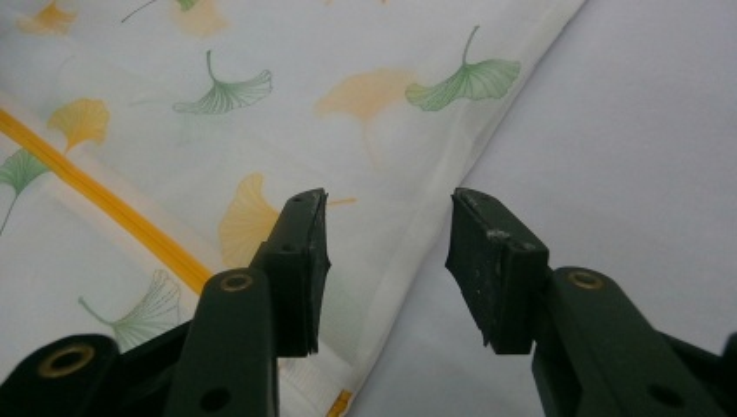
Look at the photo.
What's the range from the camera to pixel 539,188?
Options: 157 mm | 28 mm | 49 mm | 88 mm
157 mm
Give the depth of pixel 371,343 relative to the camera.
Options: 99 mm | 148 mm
148 mm
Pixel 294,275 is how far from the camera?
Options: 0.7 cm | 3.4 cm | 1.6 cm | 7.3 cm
7.3 cm
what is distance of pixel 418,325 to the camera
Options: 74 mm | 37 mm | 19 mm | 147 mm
147 mm
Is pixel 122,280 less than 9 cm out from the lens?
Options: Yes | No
No
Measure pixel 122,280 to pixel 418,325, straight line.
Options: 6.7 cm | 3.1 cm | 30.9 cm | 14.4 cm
14.4 cm
